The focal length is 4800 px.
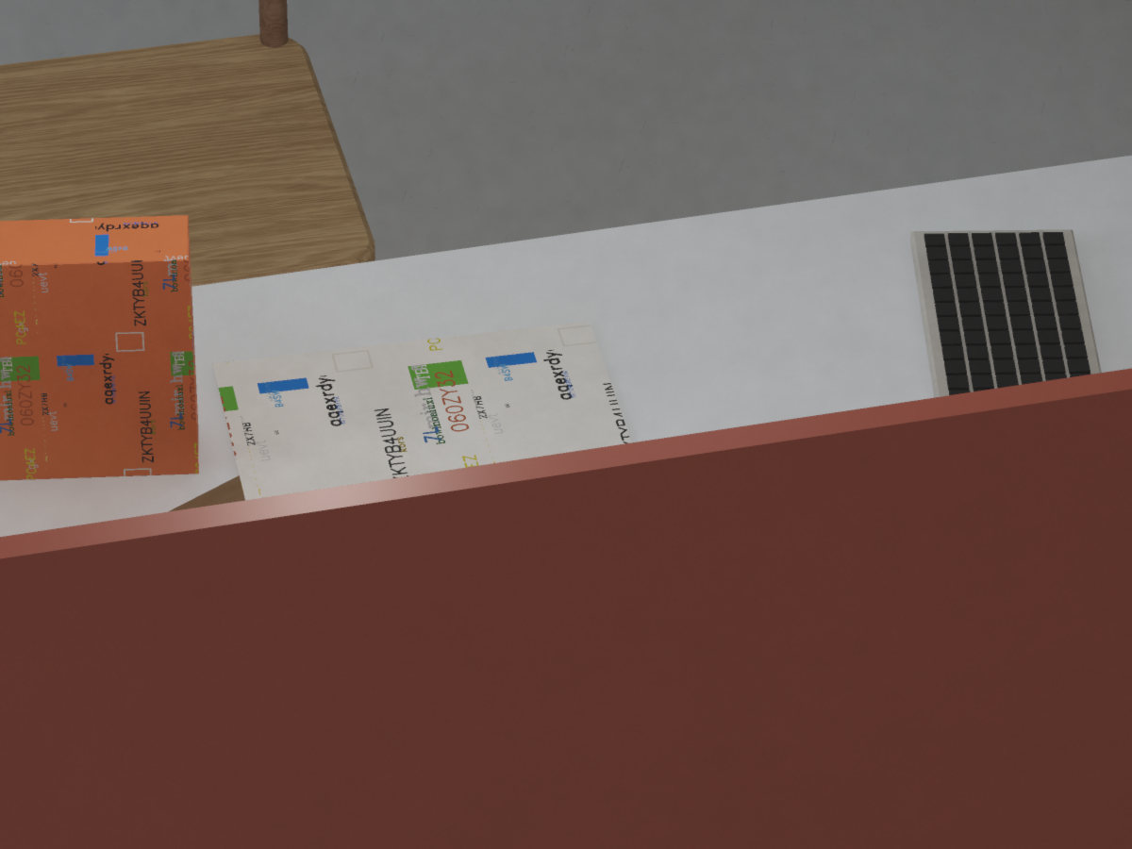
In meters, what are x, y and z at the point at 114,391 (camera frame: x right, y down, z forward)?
(-0.334, -0.025, 3.546)

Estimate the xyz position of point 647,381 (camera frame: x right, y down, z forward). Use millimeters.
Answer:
(63, -33, 3696)

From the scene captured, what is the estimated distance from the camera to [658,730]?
9.720 ft

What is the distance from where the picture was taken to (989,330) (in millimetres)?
3727

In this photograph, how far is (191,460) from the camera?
359.0 cm

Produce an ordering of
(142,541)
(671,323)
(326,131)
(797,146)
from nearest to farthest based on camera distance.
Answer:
(142,541)
(671,323)
(326,131)
(797,146)

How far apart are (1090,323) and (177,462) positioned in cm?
72.4

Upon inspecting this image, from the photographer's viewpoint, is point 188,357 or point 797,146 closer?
point 188,357

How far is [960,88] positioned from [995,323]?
1.884 metres

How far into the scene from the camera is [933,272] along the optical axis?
3.785m

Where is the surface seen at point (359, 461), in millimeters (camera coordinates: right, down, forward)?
(-155, 28, 3607)

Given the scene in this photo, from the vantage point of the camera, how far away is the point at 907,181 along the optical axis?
213.77 inches

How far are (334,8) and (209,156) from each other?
3.618 ft

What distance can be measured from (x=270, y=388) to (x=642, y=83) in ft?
6.459

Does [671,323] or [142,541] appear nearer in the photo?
[142,541]

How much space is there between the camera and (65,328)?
350.9 cm

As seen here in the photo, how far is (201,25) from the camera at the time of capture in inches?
223.58

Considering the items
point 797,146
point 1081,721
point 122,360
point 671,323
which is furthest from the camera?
point 797,146

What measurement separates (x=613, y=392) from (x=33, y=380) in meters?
0.452

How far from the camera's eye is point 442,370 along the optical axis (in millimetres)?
3700

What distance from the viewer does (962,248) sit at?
3.812 meters

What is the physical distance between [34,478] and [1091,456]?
0.984 metres
